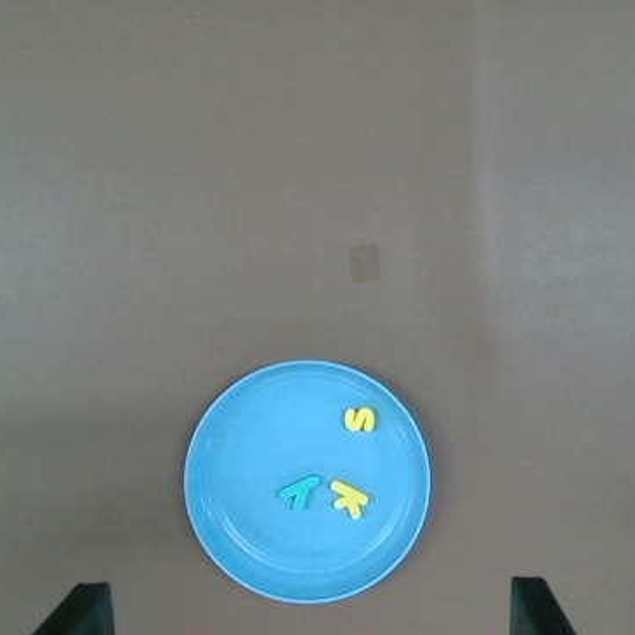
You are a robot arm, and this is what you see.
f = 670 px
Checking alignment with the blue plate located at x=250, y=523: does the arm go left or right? left
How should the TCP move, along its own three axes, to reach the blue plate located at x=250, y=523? 7.9 cm to the left, then 12.5 cm down, then 38.6 cm forward.
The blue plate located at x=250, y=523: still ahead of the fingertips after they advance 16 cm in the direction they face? Yep.
